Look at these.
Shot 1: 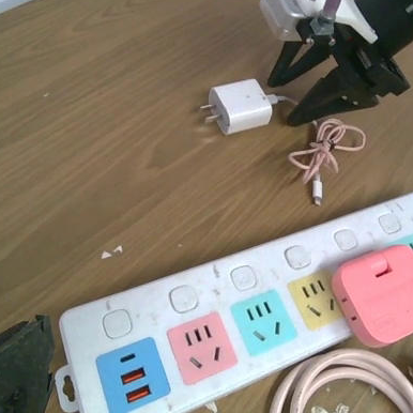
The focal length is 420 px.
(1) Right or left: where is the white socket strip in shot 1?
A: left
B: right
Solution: A
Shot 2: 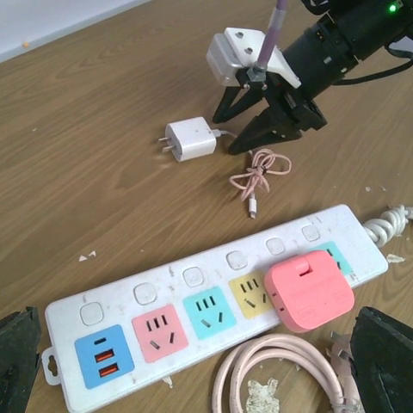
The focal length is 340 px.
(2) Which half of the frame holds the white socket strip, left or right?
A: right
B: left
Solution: B
